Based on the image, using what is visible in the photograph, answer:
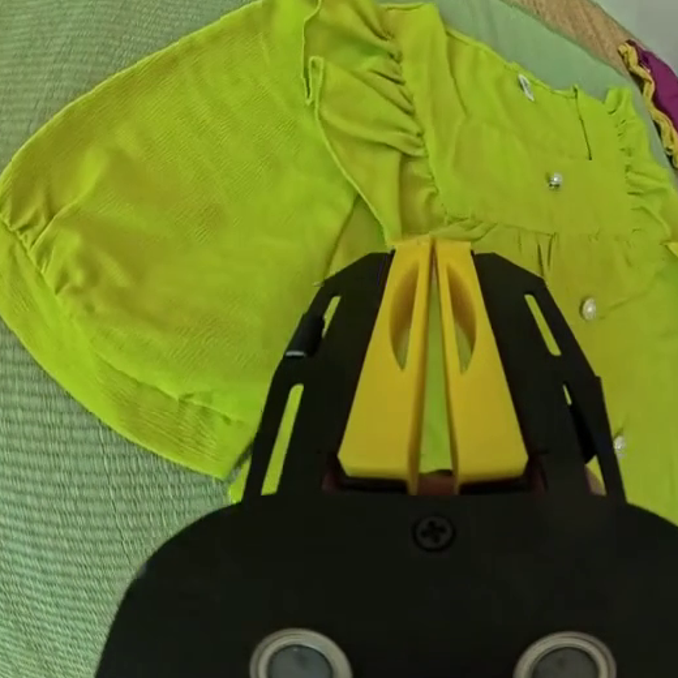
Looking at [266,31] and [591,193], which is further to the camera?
[591,193]

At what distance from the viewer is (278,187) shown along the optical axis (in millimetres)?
237

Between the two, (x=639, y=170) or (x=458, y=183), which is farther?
(x=639, y=170)

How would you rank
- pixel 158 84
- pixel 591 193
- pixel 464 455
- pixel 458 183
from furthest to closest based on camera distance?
pixel 591 193 > pixel 458 183 > pixel 158 84 > pixel 464 455

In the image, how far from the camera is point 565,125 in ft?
1.198

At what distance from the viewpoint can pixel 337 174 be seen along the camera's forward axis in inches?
9.74

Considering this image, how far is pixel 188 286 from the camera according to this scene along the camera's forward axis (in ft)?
0.694

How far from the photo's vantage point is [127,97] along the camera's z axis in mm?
203

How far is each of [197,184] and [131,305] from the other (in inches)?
3.41

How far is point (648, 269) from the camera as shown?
0.382 m

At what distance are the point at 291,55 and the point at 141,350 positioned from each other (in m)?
0.241

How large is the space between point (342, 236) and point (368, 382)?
0.592ft

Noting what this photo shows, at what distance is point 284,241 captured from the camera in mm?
233

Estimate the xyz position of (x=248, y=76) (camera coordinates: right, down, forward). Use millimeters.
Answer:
(-81, -190, 233)

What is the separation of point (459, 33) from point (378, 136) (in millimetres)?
225

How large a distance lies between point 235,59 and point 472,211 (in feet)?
0.766

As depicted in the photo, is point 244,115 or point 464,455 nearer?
point 464,455

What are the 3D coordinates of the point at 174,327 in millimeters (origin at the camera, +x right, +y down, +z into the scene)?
(-94, -3, 204)

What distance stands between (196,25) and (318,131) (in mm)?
150

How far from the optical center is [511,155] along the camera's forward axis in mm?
313

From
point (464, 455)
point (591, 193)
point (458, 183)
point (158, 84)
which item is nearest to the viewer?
point (464, 455)

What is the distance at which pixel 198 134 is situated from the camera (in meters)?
0.222

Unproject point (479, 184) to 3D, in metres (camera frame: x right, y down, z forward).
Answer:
(0.122, -0.136, 0.290)
